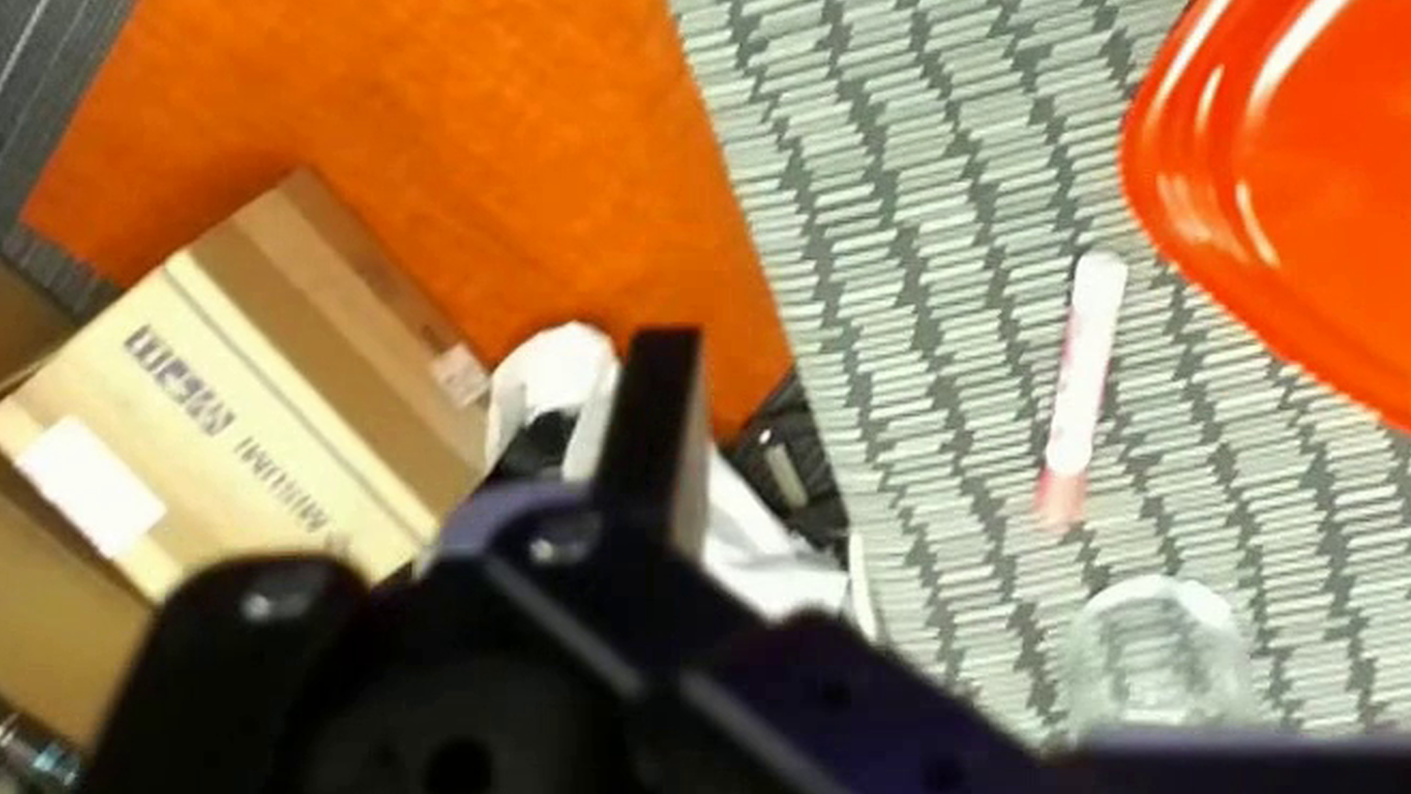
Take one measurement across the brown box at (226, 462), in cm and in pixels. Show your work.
Actual span ~ 31.2 cm
Endpoints: (112, 561), (423, 294)
Span in pixels = sqrt((423 - 112)**2 + (561 - 294)**2) = 410 px
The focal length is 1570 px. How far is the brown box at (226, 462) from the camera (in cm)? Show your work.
Depth = focal length * actual span / span in pixels = 1570 * 31.2 / 410 = 119.5 cm
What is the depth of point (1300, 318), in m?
0.628
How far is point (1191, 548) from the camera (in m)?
0.676
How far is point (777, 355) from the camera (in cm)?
134.6
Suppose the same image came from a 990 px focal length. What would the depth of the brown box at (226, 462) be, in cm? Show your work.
Depth = focal length * actual span / span in pixels = 990 * 31.2 / 410 = 75.3 cm
